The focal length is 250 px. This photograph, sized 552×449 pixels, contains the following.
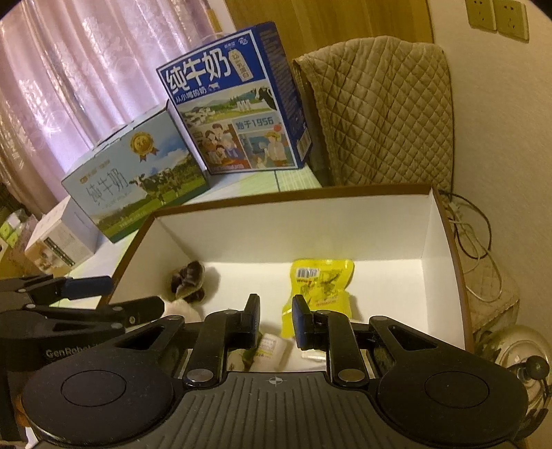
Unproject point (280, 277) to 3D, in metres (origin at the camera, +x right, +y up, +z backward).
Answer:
(0.007, -0.050, -0.335)

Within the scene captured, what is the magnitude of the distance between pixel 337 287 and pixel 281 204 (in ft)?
0.37

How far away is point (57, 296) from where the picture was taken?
0.529 feet

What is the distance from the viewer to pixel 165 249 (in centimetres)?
34.6

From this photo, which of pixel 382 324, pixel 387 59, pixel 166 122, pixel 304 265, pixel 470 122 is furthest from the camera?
pixel 470 122

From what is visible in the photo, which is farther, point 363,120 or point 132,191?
point 363,120

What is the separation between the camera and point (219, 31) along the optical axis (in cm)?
62.6

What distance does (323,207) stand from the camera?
256 millimetres

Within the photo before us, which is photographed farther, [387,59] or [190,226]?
[387,59]

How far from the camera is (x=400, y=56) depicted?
436 mm

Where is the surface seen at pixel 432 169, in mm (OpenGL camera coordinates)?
(456, 202, -632)

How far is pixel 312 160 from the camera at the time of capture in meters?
0.59

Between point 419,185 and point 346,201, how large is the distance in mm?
73

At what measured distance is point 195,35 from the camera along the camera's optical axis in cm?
91.5

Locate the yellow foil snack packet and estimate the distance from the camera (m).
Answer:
[319, 288], 0.281 m

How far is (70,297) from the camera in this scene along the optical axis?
170 mm

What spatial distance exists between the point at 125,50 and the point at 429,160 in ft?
4.76

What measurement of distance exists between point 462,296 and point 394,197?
11.7 cm
